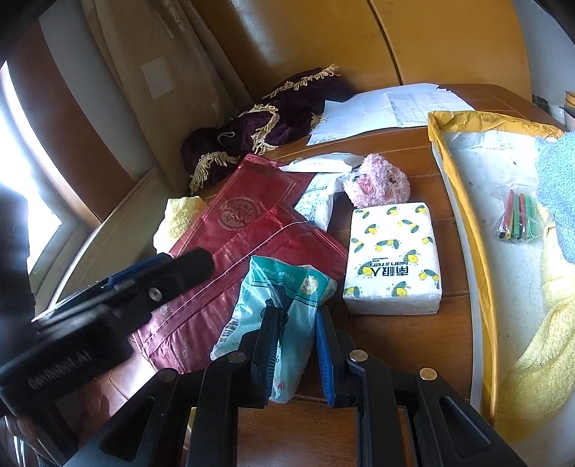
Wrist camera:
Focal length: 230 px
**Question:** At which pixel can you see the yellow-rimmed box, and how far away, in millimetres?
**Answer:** (466, 219), 94mm

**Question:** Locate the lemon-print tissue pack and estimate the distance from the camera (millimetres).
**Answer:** (392, 257), 121mm

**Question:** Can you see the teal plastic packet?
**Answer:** Yep

